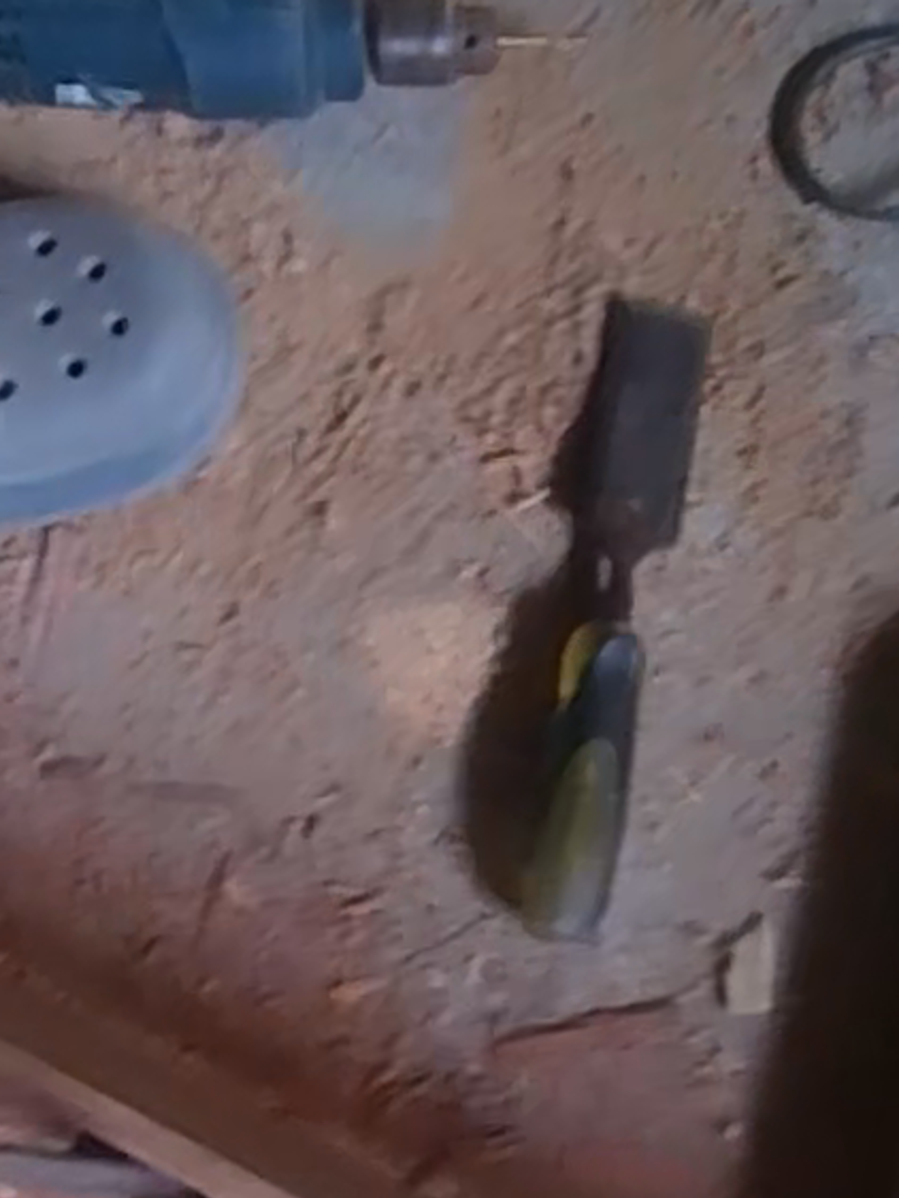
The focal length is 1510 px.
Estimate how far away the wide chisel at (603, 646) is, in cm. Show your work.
Edge pixels: (655, 303), (550, 941)
True size ≈ 23.1 cm
Apparent size = √((655 − 550)² + (941 − 303)²) = 647 px
Depth = focal length × true size / apparent size = 1510 × 23.1 / 647 = 53.9 cm
